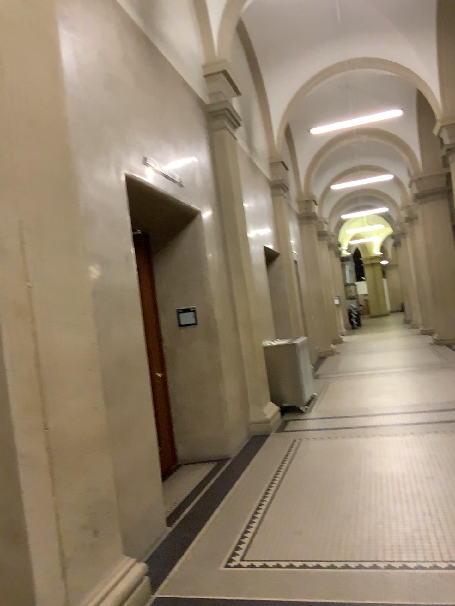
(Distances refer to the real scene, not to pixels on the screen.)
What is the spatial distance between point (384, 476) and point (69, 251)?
3126mm

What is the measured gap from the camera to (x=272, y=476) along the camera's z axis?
14.6ft

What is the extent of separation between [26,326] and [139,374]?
121 cm

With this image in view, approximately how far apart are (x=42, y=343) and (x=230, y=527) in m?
2.05

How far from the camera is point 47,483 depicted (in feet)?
7.66

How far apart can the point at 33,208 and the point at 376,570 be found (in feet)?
8.66

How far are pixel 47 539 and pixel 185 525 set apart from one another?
160cm

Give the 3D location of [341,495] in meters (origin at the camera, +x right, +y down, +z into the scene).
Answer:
(0.88, 1.52, 3.86)

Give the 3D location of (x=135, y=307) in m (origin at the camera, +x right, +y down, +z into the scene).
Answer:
(-0.67, 0.08, 3.68)

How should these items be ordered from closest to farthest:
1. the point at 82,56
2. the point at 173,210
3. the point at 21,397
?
the point at 21,397 < the point at 82,56 < the point at 173,210

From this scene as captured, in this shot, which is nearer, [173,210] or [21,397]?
[21,397]

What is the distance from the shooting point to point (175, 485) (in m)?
4.39

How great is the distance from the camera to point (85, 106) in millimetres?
3398

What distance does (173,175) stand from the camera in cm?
468

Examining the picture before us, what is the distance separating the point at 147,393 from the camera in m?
3.46

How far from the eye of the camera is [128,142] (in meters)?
4.00

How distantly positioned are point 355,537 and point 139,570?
4.39 feet

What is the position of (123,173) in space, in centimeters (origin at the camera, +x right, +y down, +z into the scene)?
(-79, -95, 386)

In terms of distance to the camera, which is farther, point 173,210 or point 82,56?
point 173,210

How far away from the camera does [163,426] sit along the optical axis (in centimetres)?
445

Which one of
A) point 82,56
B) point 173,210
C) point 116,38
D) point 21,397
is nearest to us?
point 21,397

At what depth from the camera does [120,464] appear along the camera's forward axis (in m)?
3.21
